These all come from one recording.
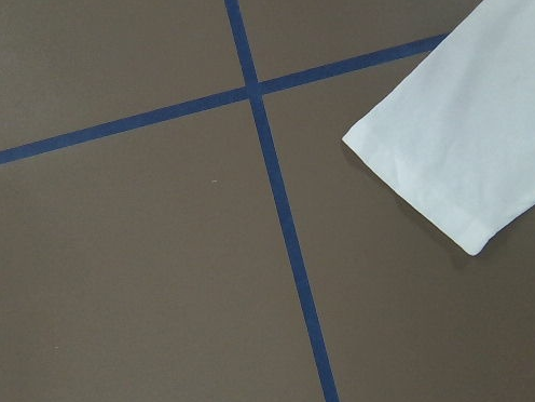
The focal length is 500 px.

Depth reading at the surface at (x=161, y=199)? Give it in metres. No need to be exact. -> 0.39 metres
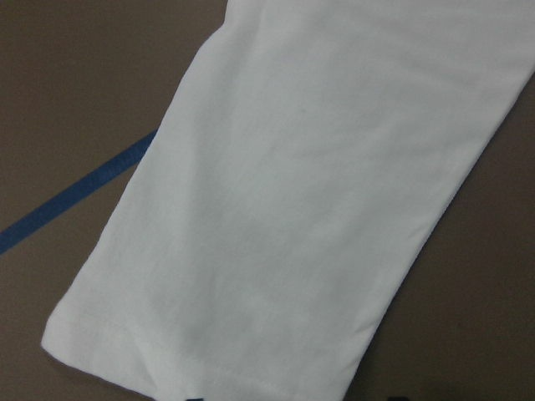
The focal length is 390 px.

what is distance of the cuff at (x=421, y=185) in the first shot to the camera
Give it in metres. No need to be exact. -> 0.37 metres
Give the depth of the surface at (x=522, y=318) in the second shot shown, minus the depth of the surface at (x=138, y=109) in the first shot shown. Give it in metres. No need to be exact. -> -0.22 metres
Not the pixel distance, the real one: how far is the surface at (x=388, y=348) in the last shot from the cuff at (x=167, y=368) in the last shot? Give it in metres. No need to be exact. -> 0.10 metres
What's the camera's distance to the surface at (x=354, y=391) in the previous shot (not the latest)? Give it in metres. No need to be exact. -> 0.36 metres
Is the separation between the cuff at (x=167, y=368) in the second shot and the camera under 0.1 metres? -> No
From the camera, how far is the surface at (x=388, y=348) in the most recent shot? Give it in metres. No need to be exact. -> 0.17 metres
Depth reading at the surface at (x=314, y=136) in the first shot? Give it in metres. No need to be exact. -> 0.38 metres
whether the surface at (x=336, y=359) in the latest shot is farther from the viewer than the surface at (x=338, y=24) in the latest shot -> No
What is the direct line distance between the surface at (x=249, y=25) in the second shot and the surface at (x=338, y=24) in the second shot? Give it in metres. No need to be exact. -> 0.05 metres
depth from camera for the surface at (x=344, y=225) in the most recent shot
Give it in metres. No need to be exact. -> 0.18 metres
